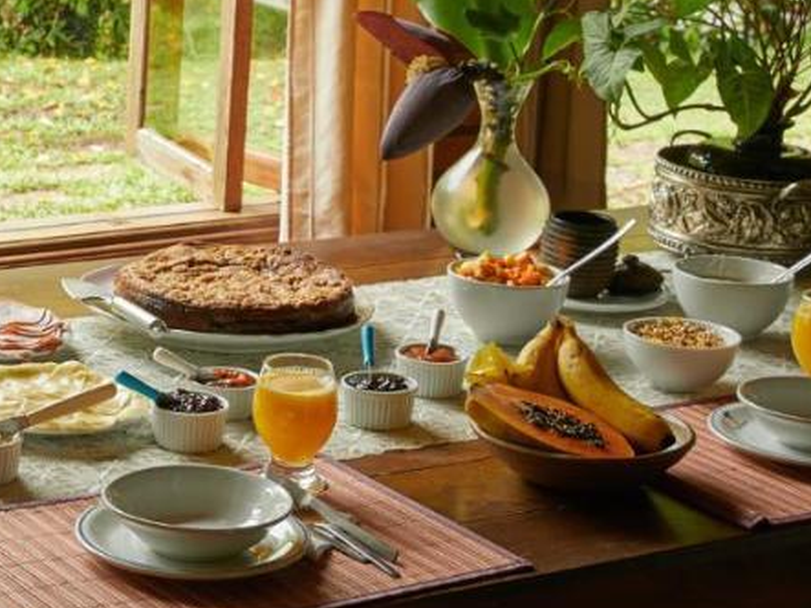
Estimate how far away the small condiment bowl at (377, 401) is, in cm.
205.9
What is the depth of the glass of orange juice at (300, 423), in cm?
188.6
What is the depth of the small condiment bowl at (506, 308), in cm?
231.1
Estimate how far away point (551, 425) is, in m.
1.897
